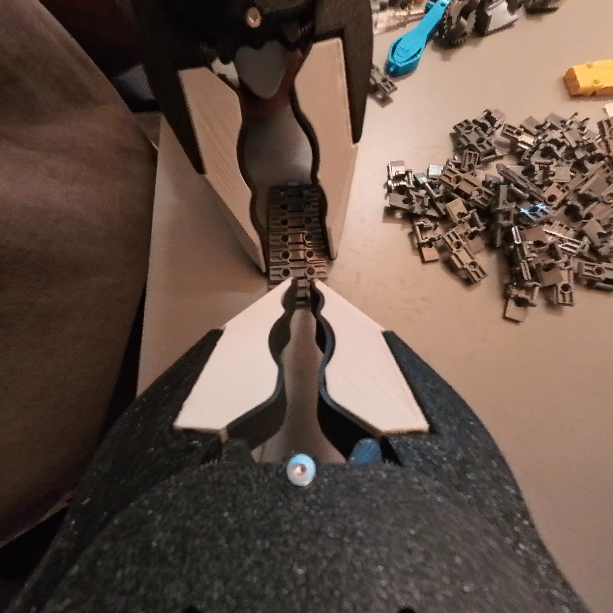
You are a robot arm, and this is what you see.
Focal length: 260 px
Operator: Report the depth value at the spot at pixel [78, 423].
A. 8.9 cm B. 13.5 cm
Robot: B
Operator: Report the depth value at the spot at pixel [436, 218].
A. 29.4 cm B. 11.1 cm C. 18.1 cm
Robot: C
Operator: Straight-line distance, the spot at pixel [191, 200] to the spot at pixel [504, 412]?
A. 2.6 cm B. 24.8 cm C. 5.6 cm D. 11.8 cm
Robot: B
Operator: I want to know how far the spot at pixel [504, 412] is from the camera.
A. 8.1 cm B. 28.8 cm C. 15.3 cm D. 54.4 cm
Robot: C
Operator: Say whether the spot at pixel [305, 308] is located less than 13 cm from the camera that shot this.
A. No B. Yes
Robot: A
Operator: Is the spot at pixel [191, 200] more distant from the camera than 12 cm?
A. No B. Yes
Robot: B
